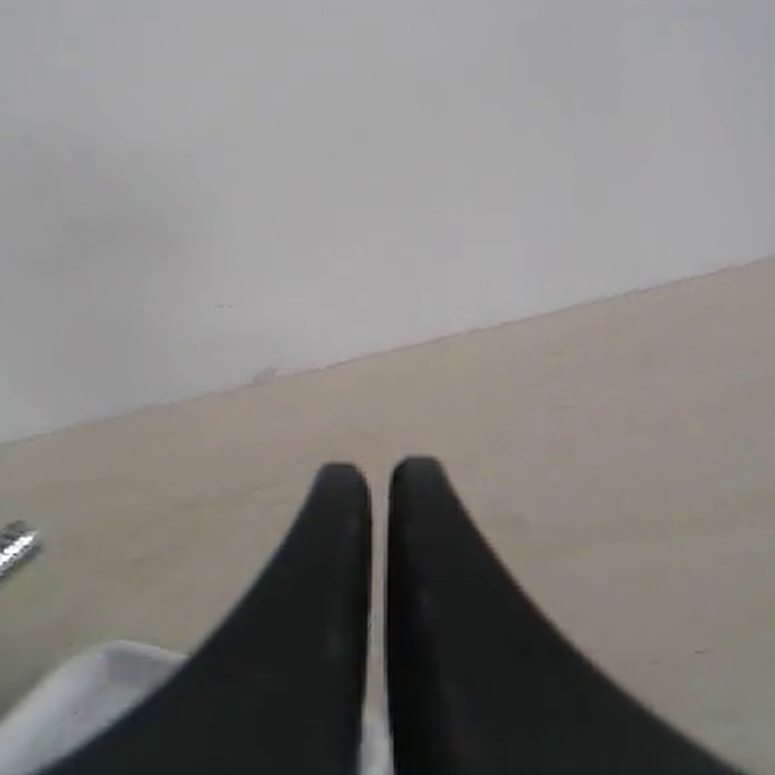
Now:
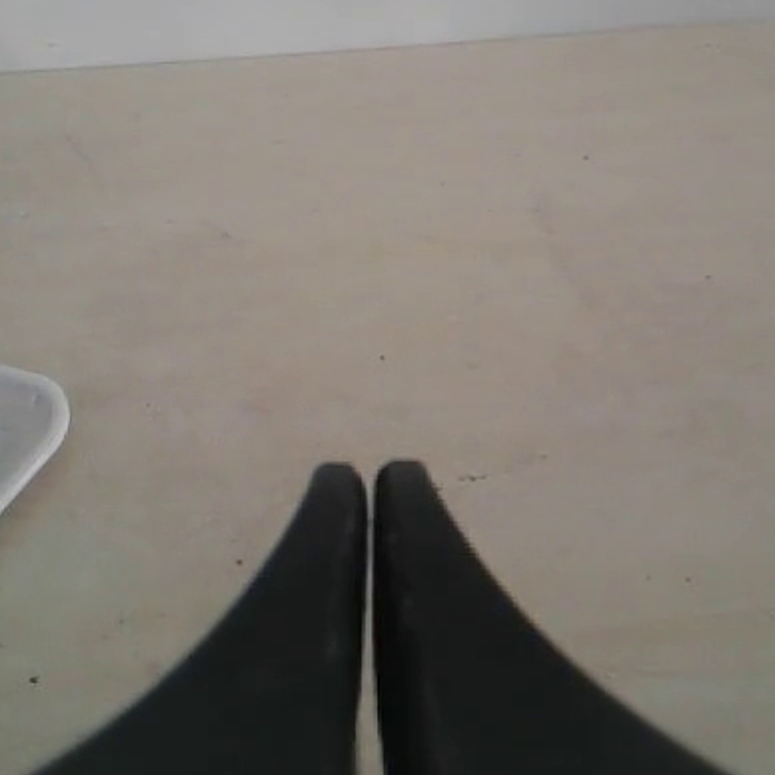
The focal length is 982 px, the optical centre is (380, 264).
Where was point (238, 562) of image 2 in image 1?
out of view
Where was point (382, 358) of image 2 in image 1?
[707, 655]
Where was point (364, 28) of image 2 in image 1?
[618, 279]
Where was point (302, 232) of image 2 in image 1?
[593, 510]
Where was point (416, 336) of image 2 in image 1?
[740, 625]
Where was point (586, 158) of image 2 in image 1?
out of view
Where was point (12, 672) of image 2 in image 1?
out of view
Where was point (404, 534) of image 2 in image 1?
on the gripper
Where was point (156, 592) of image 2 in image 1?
out of view
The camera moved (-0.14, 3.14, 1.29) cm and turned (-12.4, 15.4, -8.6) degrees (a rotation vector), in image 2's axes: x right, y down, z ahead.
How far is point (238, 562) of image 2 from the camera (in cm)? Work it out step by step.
In image 1: out of view, so can't triangulate
Estimated depth ≈ 32.0 cm
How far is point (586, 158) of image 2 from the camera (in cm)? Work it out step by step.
In image 1: out of view, so can't triangulate
Estimated depth ≈ 52.4 cm
